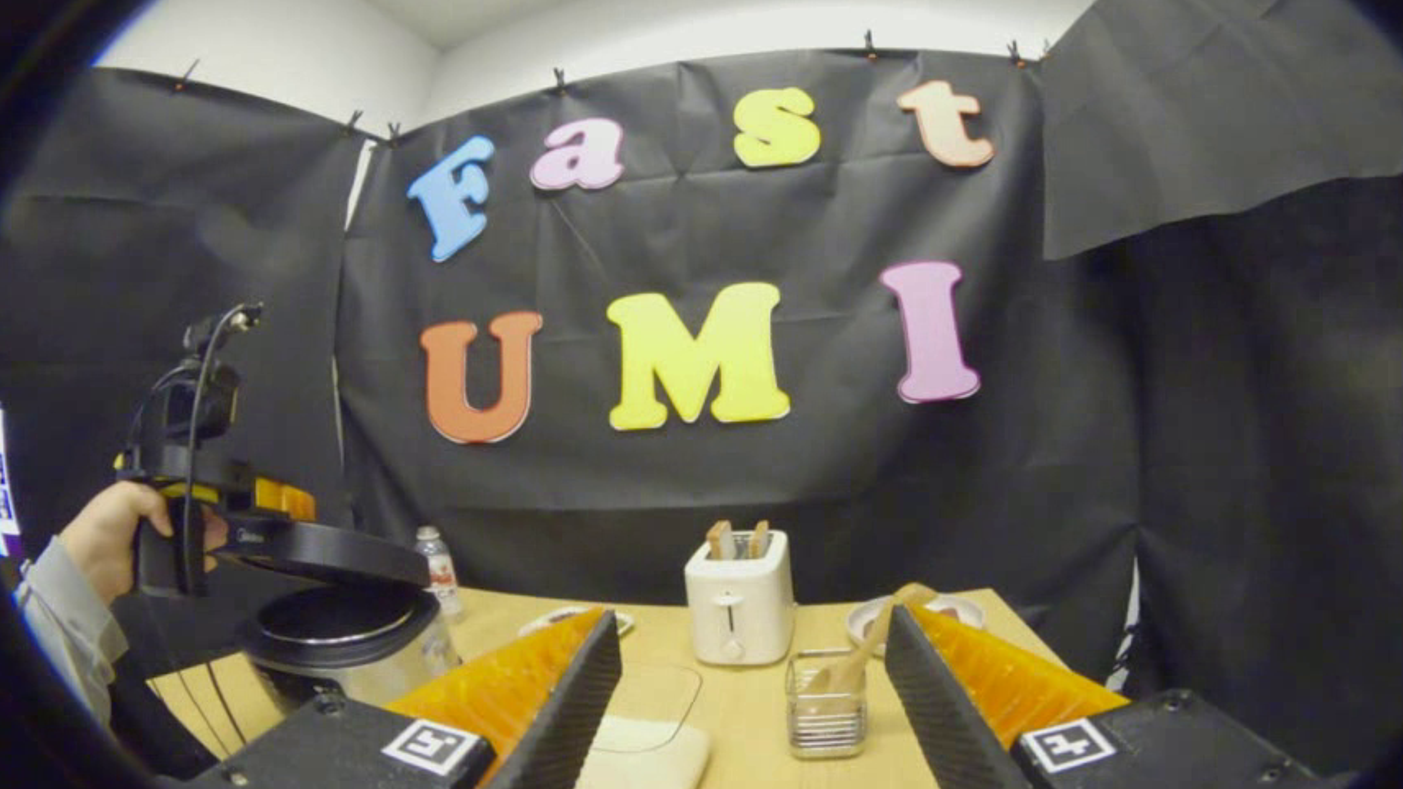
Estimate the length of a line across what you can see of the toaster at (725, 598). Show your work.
Physical span ≈ 13.9 cm
Edge pixels: (686, 602), (793, 592)
Span in pixels = √((793 - 686)² + (602 - 592)²) = 107 px
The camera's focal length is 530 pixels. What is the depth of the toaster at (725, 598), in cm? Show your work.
Distance = focal length × physical span / span in pixels = 530 × 13.9 / 107 = 68.9 cm
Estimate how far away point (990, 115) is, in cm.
97.7
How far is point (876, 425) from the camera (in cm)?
98.6
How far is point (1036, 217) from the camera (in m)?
0.947
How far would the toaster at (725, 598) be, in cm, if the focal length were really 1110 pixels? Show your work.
Distance = focal length × physical span / span in pixels = 1110 × 13.9 / 107 = 144.2 cm
